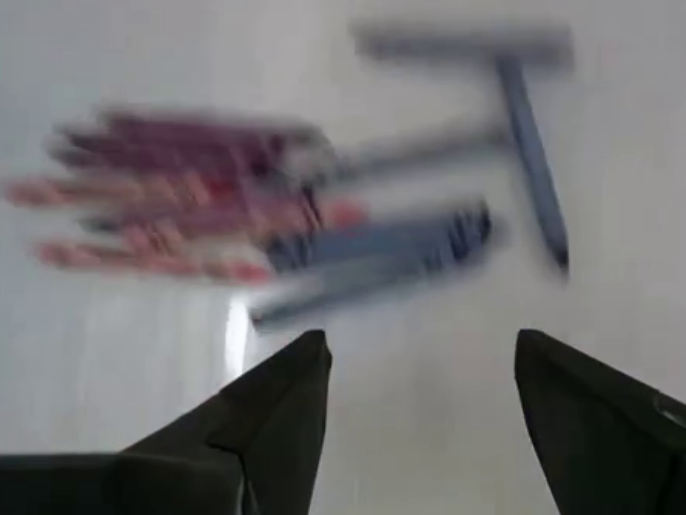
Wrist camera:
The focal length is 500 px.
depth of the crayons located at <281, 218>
19.4cm.
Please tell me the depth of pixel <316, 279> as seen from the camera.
19.1cm.
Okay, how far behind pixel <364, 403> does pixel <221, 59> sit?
3.8cm.
